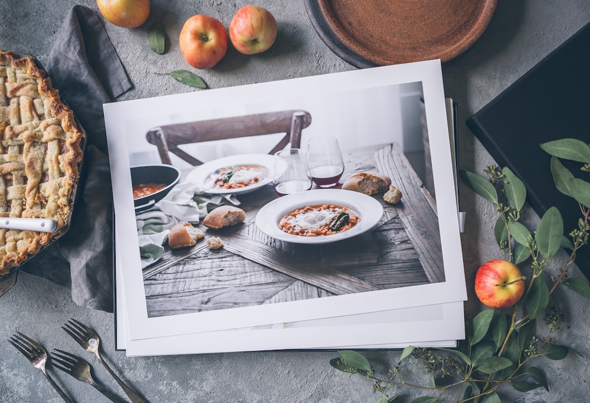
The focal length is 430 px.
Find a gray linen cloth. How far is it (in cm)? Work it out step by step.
Pixel: (92, 208)
Edge pixels: (82, 305), (87, 7)
Apparent size = sqrt((87 - 82)^2 + (305 - 7)^2) = 298 px
True size: about 37.9 cm
Depth = focal length * true size / apparent size = 430 * 37.9 / 298 = 54.7 cm
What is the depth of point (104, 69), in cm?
56.7
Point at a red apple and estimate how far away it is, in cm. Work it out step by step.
Pixel: (203, 41)
Edge pixels: (201, 14), (205, 68)
Apparent size = sqrt((205 - 201)^2 + (68 - 14)^2) = 54 px
True size: about 6.6 cm
Depth = focal length * true size / apparent size = 430 * 6.6 / 54 = 52.6 cm
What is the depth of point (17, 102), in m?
0.52
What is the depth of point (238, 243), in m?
0.56
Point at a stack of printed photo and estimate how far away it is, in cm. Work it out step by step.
Pixel: (289, 216)
Edge pixels: (115, 234), (455, 199)
Apparent size = sqrt((455 - 115)^2 + (234 - 199)^2) = 342 px
True size: about 43.8 cm
Depth = focal length * true size / apparent size = 430 * 43.8 / 342 = 55.1 cm
